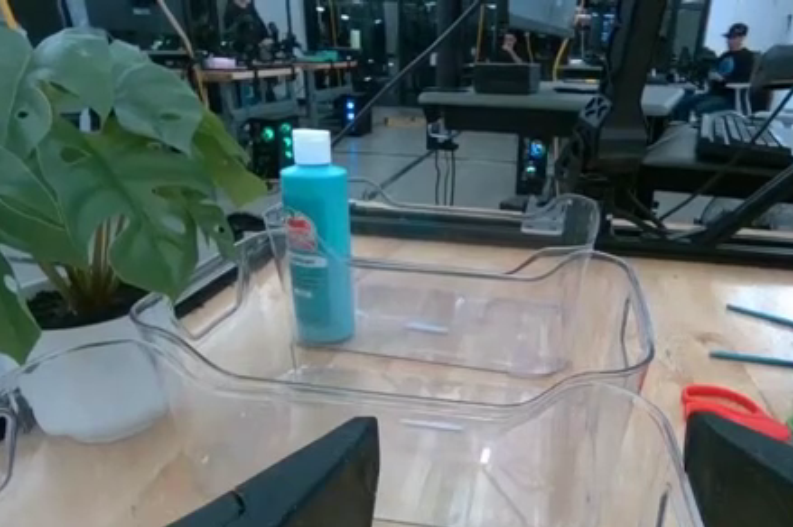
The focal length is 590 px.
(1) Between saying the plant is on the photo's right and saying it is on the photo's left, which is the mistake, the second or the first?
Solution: The first
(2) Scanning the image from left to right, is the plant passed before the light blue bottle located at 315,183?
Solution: Yes
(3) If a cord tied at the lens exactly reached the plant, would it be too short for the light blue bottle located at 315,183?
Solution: Yes
